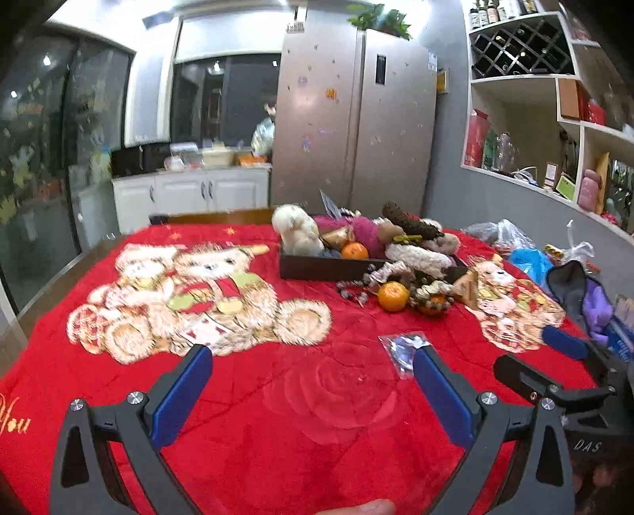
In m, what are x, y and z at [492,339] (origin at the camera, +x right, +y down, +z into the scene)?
(0.243, 0.089, 0.252)

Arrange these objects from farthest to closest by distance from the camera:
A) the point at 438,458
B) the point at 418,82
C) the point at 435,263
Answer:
the point at 418,82 > the point at 435,263 > the point at 438,458

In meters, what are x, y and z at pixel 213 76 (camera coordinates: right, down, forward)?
(-0.872, -1.751, 1.501)

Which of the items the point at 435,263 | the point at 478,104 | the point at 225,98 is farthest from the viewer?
the point at 225,98

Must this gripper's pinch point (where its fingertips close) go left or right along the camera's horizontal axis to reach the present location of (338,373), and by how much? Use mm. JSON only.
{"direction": "right", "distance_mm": 26}

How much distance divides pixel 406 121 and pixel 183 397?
1.471 meters

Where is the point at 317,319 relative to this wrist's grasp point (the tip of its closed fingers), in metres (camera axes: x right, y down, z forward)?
(0.007, 0.019, 0.149)

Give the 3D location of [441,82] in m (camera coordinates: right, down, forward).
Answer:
(0.785, -1.155, 0.974)

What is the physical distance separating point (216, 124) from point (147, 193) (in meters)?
0.856

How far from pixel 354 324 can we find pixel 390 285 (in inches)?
2.89

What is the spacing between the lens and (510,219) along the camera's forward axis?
74.4cm

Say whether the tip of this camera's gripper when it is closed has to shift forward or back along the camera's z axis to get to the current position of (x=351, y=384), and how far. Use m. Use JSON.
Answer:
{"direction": "forward", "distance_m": 0.071}

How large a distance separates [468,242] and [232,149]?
1.731 metres

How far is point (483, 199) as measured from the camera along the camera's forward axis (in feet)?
2.952

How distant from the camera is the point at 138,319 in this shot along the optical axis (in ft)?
0.770

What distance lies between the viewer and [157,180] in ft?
4.788

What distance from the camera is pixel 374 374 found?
0.212m

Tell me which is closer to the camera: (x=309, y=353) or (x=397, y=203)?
(x=309, y=353)

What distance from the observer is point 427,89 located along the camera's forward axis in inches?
38.75

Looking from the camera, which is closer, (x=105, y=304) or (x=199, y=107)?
(x=105, y=304)

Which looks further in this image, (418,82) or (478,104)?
(418,82)

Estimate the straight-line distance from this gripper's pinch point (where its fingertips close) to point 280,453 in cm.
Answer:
9.8

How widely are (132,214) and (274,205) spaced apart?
1285 mm

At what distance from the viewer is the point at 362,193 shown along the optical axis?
50.93 inches

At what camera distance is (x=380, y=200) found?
4.323ft

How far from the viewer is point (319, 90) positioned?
3.249 feet

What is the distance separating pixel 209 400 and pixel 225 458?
5.5 cm
